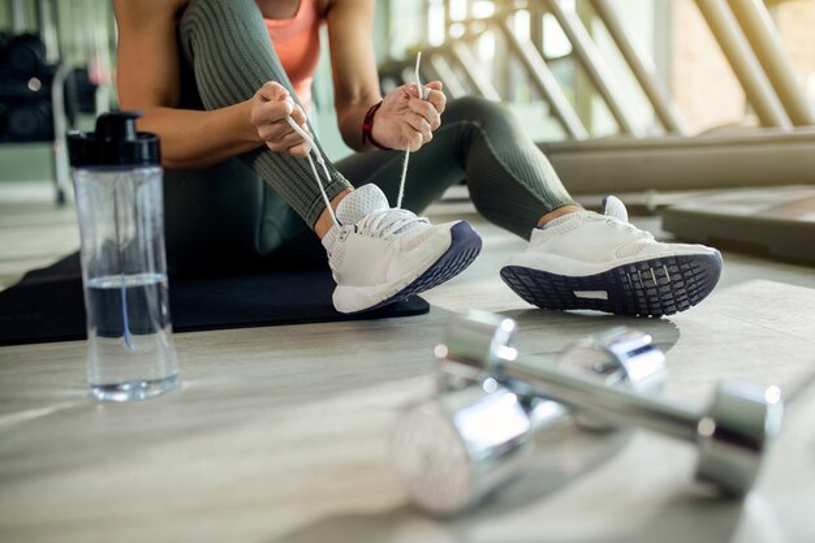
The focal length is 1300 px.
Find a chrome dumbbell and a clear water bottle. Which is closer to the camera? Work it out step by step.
Chrome dumbbell: at (621, 406), depth ≈ 92.2 cm
Clear water bottle: at (123, 261), depth ≈ 116.0 cm
Compare the depths: 92.2 < 116.0
Answer: chrome dumbbell
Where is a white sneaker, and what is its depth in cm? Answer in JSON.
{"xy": [611, 267], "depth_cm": 139.6}
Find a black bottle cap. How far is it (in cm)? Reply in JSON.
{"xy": [113, 143], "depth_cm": 108.1}
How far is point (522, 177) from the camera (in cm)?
155.4
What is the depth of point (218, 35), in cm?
150.0
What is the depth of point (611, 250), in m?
1.401
